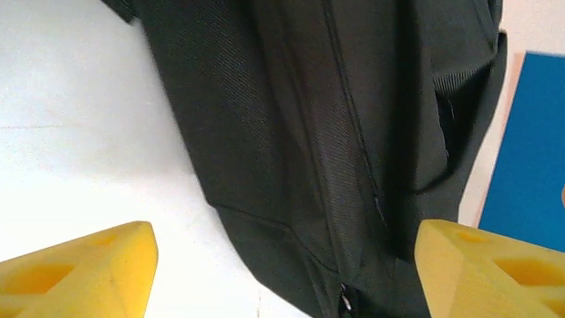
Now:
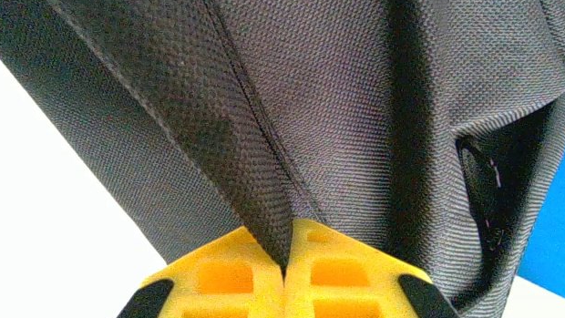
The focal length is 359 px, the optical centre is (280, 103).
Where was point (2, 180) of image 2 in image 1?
[120, 121]
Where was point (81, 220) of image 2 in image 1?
[158, 162]
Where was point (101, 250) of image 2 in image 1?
[167, 189]
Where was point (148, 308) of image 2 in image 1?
on the gripper
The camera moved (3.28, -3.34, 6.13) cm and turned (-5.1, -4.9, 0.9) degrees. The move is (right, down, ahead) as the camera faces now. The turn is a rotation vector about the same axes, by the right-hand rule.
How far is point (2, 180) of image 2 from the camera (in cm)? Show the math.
In image 1: (120, 121)
Lens distortion: small
Without the rotation = (120, 121) rotated by (5.1, 4.9, -0.9) degrees = (156, 91)
Disparity in x = 156 - 2 = 154 px
Pixels from centre = 156 - 280 = -124 px
Depth = (focal length · move right - pixels from centre · move ahead) / disparity = (359 · 3.28 - (-124) · 6.13) / 154 = (1177.52 - (-760.12)) / 154 = 1937.64 / 154 = 12.6 cm
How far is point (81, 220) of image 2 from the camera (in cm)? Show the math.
In image 1: (158, 162)
Lens distortion: small
Without the rotation = (158, 162) rotated by (5.1, 4.9, -0.9) degrees = (193, 130)
Disparity in x = 193 - 81 = 112 px
Pixels from centre = 193 - 280 = -87 px
Depth = (focal length · move right - pixels from centre · move ahead) / disparity = (359 · 3.28 - (-87) · 6.13) / 112 = (1177.52 - (-533.31)) / 112 = 1710.83 / 112 = 15.3 cm
